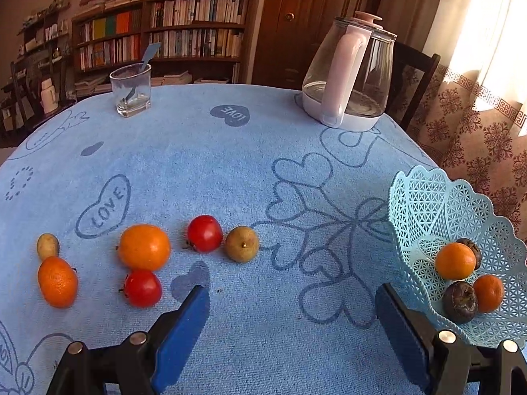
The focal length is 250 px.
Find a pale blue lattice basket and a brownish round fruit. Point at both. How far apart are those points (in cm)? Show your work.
Pale blue lattice basket: pixel (426, 205), depth ≈ 25.6 cm
Brownish round fruit: pixel (241, 243), depth ≈ 17.7 cm
Offset in the image plane ≈ 19.7 cm
Depth offset = 25.6 − 17.7 = 7.9 cm
Total distance = √(offset in the image plane² + depth offset²) = √(19.7² + 7.9²) = 21.2 cm
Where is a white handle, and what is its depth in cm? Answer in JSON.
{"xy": [348, 77], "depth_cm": 28.0}
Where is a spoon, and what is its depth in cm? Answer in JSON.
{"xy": [131, 89], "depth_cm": 28.9}
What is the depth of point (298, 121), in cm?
37.0
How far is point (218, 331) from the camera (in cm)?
14.9
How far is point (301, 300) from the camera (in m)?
0.177
